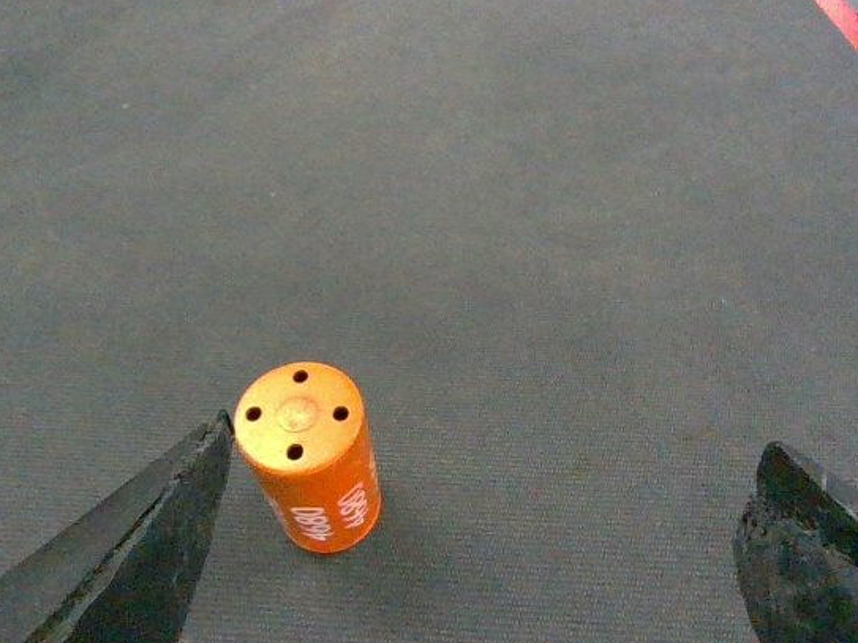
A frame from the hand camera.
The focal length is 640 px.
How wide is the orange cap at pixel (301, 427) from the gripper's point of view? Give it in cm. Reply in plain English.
The width of the orange cap at pixel (301, 427) is 4.1 centimeters.
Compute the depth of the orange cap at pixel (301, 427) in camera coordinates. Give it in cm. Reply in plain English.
The estimated depth of the orange cap at pixel (301, 427) from the camera is 22.1 centimeters.
